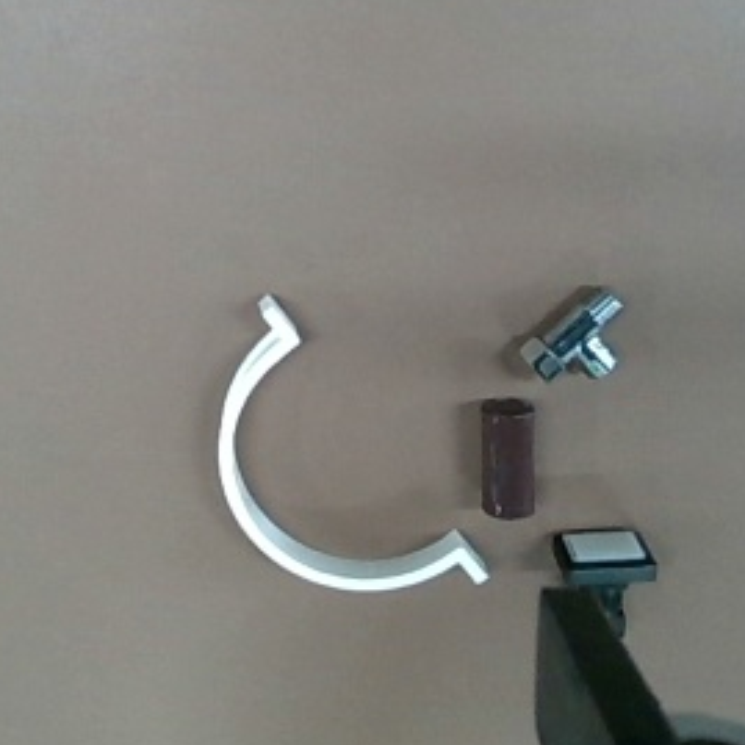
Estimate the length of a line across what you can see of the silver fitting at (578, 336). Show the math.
True size: about 4.2 cm
Edges: (562, 316), (609, 374)
Size in the image = sqrt((609 - 562)^2 + (374 - 316)^2) = 75 px
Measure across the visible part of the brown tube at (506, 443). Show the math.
True size: about 6.5 cm
Edges: (506, 400), (506, 519)
Size in the image = 519 - 400 = 119 px
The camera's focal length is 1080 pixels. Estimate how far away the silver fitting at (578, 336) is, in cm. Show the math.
Distance = focal length * true size / size in the image = 1080 * 4.2 / 75 = 60.5 cm
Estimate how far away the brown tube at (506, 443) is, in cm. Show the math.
Distance = focal length * true size / size in the image = 1080 * 6.5 / 119 = 59.0 cm
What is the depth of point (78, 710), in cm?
63.3
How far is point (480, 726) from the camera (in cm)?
63.7
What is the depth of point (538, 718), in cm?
16.9
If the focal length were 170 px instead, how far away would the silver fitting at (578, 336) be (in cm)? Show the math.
Distance = focal length * true size / size in the image = 170 * 4.2 / 75 = 9.5 cm
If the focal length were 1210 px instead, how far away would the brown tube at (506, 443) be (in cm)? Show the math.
Distance = focal length * true size / size in the image = 1210 * 6.5 / 119 = 66.1 cm
